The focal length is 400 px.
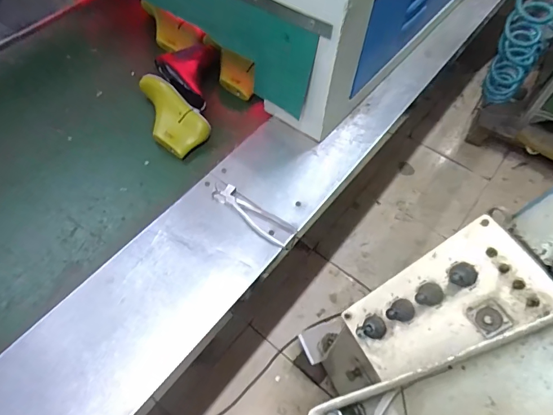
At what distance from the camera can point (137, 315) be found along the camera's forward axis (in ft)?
2.215

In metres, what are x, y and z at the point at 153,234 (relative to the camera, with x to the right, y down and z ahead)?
(-0.244, 0.053, 0.766)

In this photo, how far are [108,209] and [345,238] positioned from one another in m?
1.101

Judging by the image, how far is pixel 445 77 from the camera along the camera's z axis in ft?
7.129

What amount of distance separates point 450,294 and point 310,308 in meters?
0.799

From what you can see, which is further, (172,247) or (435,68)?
(435,68)

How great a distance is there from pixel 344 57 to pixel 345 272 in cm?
99.7

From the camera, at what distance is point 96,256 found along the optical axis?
776mm

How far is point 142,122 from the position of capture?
100.7 centimetres

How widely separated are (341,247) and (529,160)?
108.3 cm

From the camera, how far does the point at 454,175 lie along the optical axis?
2010 mm

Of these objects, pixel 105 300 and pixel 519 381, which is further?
pixel 105 300

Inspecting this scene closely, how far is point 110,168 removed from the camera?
0.899 meters

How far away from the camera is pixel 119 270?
28.57 inches

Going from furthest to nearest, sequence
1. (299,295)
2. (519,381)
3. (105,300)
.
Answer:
1. (299,295)
2. (105,300)
3. (519,381)

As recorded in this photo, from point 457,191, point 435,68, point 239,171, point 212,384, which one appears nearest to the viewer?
point 239,171

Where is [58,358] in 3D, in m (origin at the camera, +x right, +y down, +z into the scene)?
(-0.375, 0.261, 0.652)

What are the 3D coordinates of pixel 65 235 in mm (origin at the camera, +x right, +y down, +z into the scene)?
(-442, 60, 792)

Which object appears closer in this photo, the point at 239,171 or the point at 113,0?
the point at 239,171

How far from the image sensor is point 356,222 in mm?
1780

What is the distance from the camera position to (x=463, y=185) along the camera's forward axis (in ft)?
6.454

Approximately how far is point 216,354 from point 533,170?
5.555 feet

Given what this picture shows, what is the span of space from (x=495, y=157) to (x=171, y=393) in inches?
73.15
